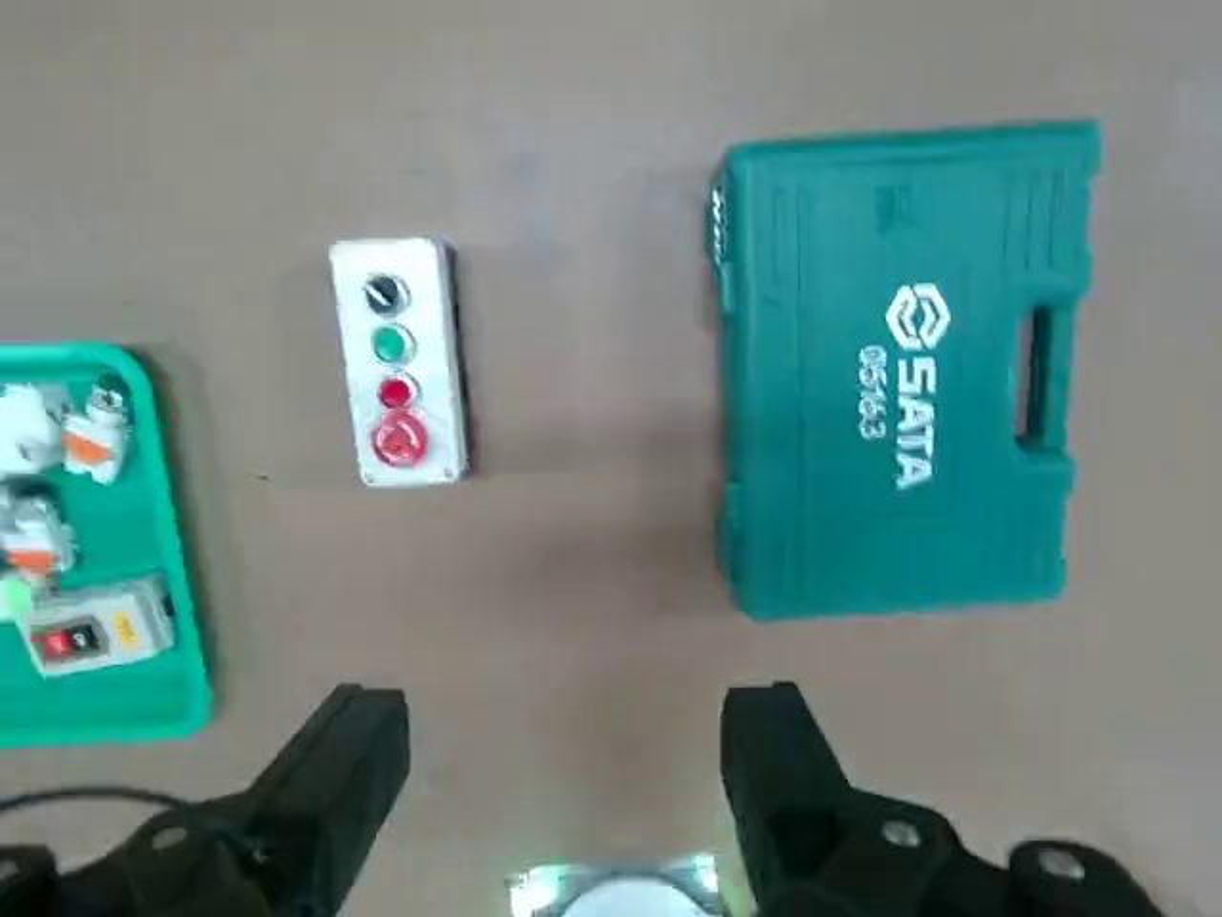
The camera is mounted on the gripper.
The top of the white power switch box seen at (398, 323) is 8.5 centimetres above the table.
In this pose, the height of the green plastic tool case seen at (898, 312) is 7.5 centimetres.
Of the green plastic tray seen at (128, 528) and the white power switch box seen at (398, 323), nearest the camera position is the white power switch box.
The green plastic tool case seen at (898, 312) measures 26.1 centimetres across.
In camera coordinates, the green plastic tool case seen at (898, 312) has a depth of 50.8 centimetres.
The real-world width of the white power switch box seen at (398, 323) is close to 8.0 centimetres.
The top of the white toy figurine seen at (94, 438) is 2.8 centimetres above the table.
